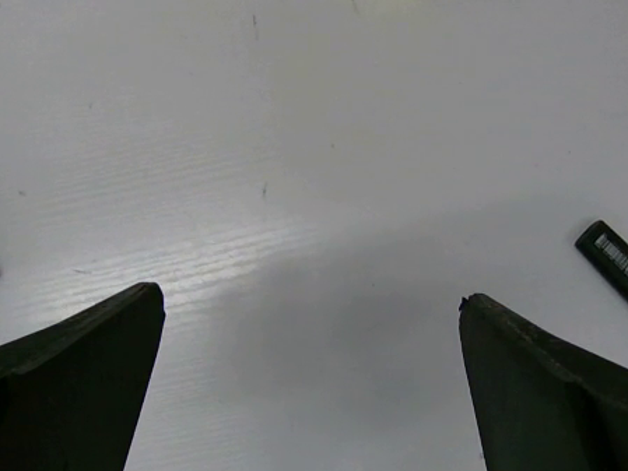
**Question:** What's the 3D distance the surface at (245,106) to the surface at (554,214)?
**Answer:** 8 inches

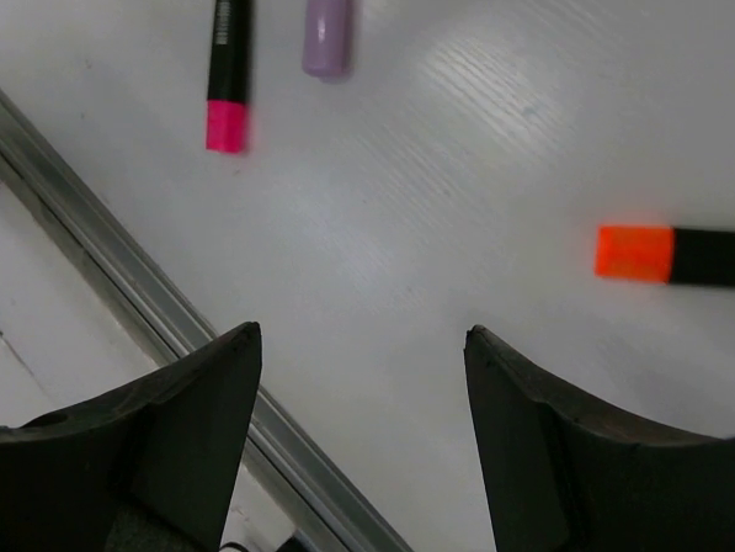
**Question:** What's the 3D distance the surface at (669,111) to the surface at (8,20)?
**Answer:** 20 inches

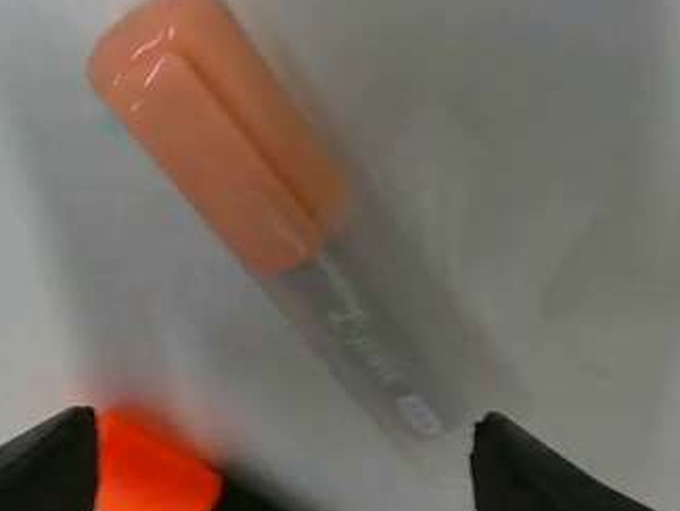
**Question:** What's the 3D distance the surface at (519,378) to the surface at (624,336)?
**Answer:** 1 inch

